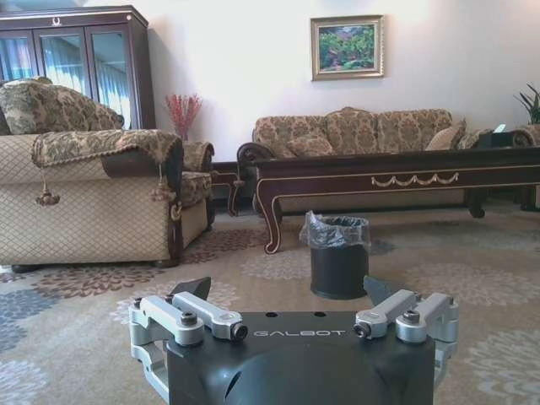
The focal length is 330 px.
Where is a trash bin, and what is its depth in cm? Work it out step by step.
Location: (338, 240)
Opposite edges: (311, 254), (368, 256)
Span in pixels = √((368 - 311)² + (256 - 254)²) = 57 px
Actual span ≈ 20.5 cm
Distance from the camera = focal length × actual span / span in pixels = 330 × 20.5 / 57 = 118.7 cm
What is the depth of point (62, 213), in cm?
159.9
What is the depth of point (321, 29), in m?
3.636
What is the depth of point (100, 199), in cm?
158.4
